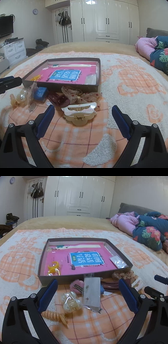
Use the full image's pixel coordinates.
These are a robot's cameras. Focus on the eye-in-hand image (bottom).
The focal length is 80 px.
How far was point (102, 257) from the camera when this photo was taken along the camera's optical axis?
321 millimetres

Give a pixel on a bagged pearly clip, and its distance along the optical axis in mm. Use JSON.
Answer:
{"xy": [71, 302], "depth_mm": 132}

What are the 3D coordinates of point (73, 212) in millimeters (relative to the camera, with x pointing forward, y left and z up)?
(2241, 360, 1517)

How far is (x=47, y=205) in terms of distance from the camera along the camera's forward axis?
1.852m

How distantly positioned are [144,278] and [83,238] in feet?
1.061

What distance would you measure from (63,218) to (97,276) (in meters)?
1.154

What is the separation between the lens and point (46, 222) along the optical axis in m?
0.814

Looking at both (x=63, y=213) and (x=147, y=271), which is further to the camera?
(x=63, y=213)

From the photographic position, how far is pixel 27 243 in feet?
1.128

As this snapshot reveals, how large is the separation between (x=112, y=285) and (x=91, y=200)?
9.154 ft

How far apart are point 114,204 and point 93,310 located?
3.065m

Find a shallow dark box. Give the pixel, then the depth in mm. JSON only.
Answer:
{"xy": [64, 280], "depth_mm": 190}

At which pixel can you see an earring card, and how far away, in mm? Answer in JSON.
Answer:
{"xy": [92, 293], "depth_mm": 160}

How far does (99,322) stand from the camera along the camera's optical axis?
0.123 metres

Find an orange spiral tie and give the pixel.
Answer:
(55, 315)

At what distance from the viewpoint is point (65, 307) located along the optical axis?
0.408 feet

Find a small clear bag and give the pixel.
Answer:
[118, 262]

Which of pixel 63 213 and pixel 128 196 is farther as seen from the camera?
pixel 63 213

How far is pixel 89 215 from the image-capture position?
2415 mm

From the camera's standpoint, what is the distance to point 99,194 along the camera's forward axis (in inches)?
78.09

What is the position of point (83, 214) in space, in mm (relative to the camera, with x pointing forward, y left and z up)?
(2346, 34, 1524)

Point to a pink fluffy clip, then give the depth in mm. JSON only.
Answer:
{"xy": [76, 286], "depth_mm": 168}

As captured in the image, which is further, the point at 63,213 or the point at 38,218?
the point at 63,213
